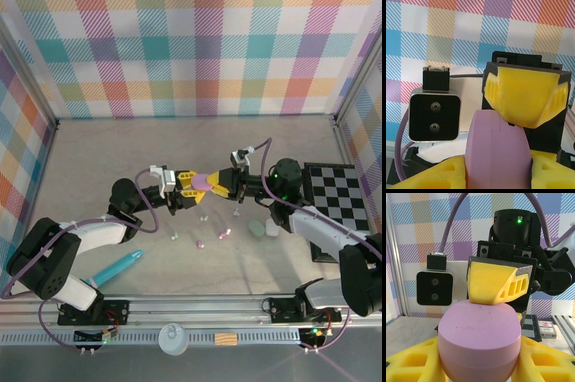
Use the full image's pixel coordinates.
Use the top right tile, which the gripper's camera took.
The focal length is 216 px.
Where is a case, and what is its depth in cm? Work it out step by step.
Position in the image: (497, 163)
Endpoints: (465, 164), (530, 164)
Size in pixels = 530 − 465 = 65 px
True size ≈ 2.5 cm
Depth = focal length × true size ÷ size in pixels = 216 × 2.5 ÷ 65 = 8.3 cm
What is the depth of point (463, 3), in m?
0.67
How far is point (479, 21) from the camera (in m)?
0.69
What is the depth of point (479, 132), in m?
0.09
